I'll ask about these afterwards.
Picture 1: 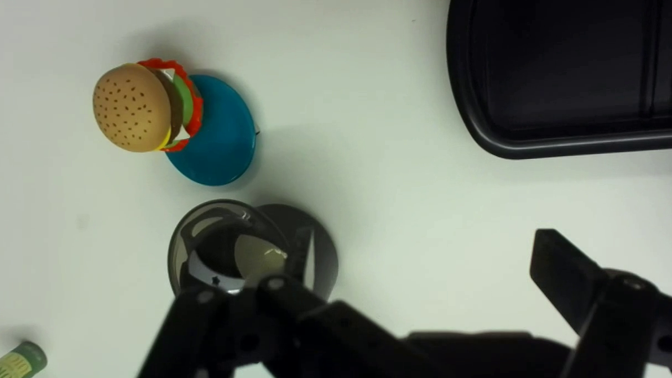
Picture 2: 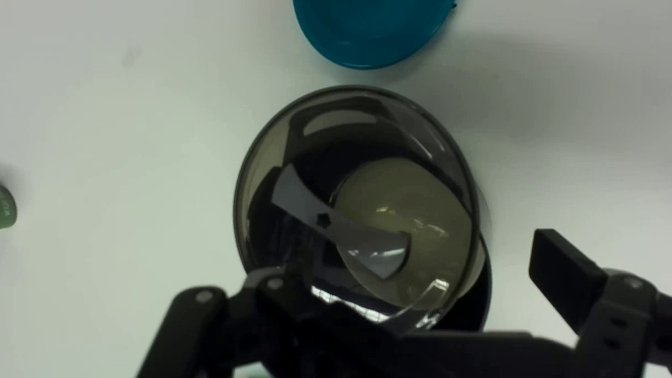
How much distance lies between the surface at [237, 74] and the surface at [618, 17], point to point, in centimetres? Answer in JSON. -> {"estimate_cm": 21.6}
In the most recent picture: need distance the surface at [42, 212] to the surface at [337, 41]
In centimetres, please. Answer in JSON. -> {"estimate_cm": 32.9}
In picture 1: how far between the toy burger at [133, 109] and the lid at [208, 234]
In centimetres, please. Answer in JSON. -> {"estimate_cm": 10.6}
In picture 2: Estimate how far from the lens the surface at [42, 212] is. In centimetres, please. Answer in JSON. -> {"estimate_cm": 38.3}
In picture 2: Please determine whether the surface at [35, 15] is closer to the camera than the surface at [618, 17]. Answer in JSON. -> {"estimate": false}
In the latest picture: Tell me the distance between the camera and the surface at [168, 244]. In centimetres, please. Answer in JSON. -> {"estimate_cm": 32.9}
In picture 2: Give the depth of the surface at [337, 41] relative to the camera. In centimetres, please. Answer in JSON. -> {"estimate_cm": 23.6}
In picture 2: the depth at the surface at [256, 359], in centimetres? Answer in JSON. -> {"estimate_cm": 11.7}
